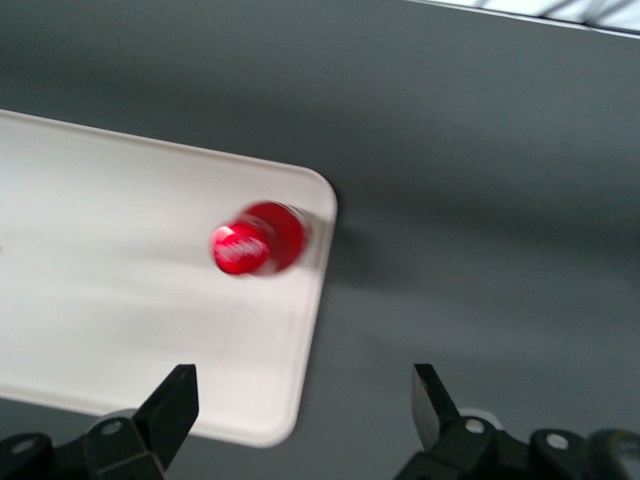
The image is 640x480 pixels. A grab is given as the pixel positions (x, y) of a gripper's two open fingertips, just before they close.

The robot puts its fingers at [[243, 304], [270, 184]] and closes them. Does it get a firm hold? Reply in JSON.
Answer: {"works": true}

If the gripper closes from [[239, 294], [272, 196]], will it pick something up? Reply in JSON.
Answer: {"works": true}

